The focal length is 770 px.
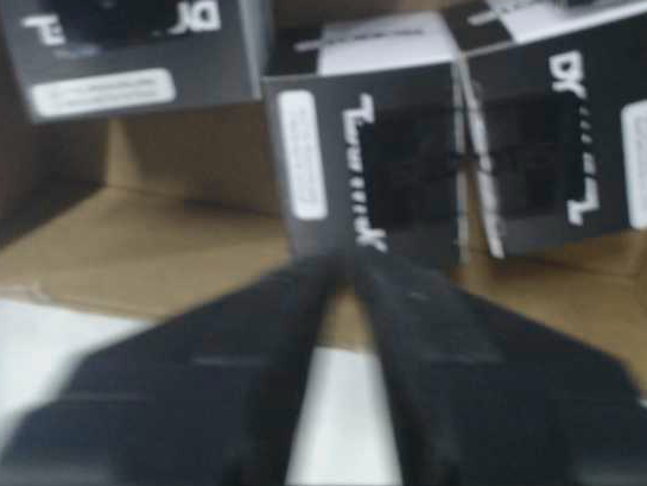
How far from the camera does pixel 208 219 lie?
0.253 metres

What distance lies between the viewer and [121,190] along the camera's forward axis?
0.257m

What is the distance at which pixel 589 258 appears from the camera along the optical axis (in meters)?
0.262

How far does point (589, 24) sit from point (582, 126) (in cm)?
2.5

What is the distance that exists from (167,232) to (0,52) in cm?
7.0

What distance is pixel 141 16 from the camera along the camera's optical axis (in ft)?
0.590

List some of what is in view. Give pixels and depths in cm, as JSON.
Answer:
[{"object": "black box", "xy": [366, 155], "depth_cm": 19.3}]

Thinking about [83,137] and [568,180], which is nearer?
[568,180]

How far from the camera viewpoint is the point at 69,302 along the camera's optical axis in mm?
203

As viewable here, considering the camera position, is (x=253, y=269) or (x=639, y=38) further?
(x=253, y=269)

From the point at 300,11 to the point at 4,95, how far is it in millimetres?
87

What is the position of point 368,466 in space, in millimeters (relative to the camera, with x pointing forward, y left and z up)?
(306, -18, -89)

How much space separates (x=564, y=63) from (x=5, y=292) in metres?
0.153

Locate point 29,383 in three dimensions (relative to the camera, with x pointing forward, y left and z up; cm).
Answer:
(29.6, 11.3, -5.4)

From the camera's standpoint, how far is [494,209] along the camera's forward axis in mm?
202

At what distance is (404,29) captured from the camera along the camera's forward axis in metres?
0.213

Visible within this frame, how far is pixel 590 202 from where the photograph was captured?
0.199 m
